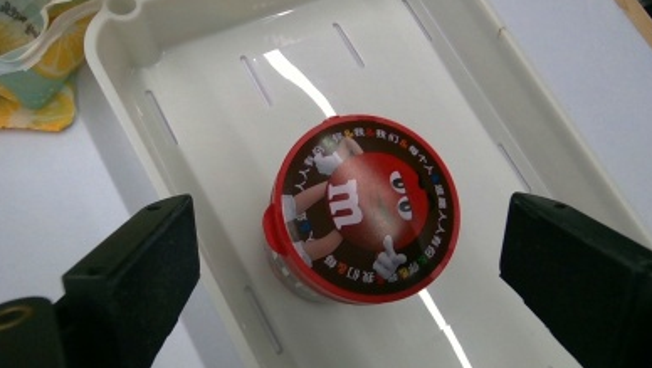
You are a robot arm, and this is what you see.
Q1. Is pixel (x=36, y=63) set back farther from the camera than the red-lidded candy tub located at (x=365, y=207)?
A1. yes

